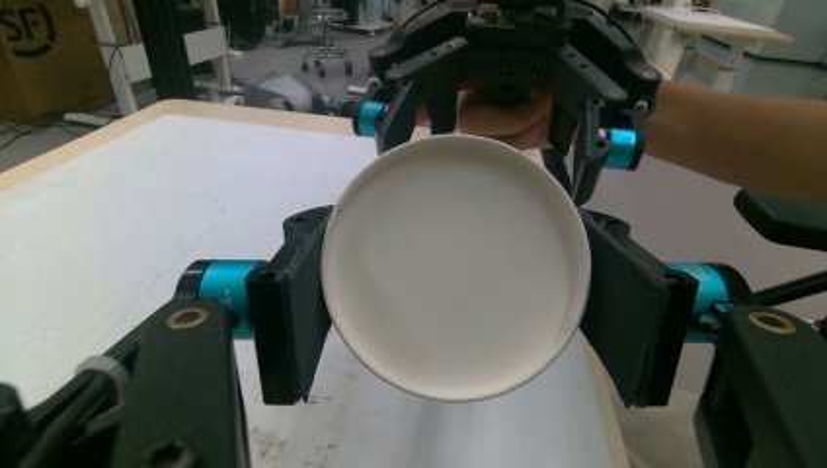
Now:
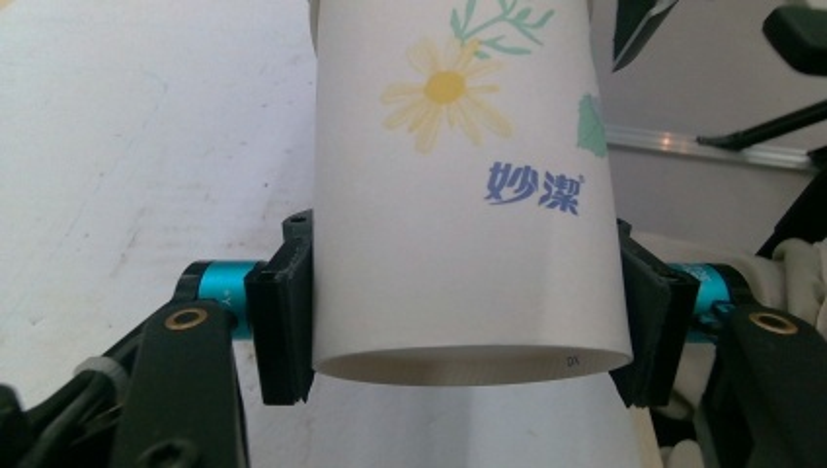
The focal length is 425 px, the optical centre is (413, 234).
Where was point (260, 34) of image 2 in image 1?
[308, 177]
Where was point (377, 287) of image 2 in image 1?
[414, 343]
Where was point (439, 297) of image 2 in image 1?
[458, 353]
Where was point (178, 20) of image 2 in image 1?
[242, 161]
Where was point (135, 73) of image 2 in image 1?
[201, 197]
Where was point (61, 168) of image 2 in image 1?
[124, 267]
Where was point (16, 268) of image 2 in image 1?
[66, 349]
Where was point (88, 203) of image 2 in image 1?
[140, 299]
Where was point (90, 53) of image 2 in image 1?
[168, 180]
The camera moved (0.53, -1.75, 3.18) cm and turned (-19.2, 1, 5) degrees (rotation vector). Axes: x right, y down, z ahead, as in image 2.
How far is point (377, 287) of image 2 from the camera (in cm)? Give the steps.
Match in image 1: (414, 343)
Lens distortion: small
Corrected for the turn = (414, 343) rotated by (19.2, -1, -5) degrees = (410, 198)
Disparity in y = 198 − 287 = -89 px
Pixels from centre = 198 − 234 = -36 px
Depth = (focal length × move down − pixels from centre × move ahead) / disparity = (425 × (-1.75) − (-36) × 3.18) / (-89) = (-743.75 − (-114.48)) / (-89) = -629.27 / (-89) = 7.1 cm
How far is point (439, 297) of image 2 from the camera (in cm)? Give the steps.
Match in image 1: (458, 353)
Lens distortion: small
Corrected for the turn = (458, 353) rotated by (19.2, -1, -5) degrees = (453, 204)
Disparity in y = 204 − 297 = -93 px
Pixels from centre = 204 − 234 = -30 px
Depth = (focal length × move down − pixels from centre × move ahead) / disparity = (425 × (-1.75) − (-30) × 3.18) / (-93) = (-743.75 − (-95.4)) / (-93) = -648.35 / (-93) = 7.0 cm
